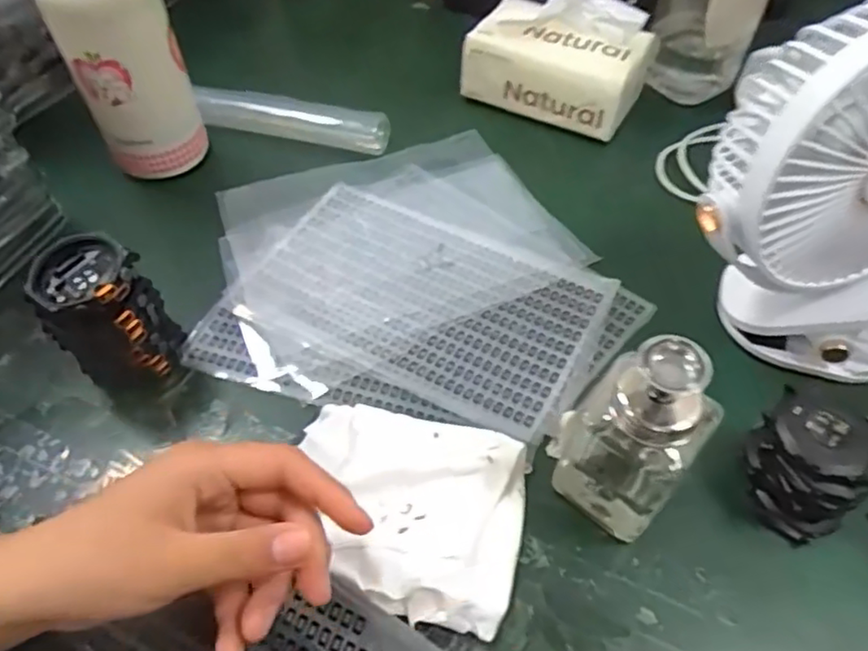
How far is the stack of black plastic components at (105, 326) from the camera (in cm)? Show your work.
Endpoints: (59, 240), (153, 397)
Physical span ≈ 10.6 cm
Span in pixels = √((153 − 59)² + (397 − 240)²) = 183 px
Focal length ≈ 640 px
Distance from the camera = focal length × physical span / span in pixels = 640 × 10.6 / 183 = 37.1 cm
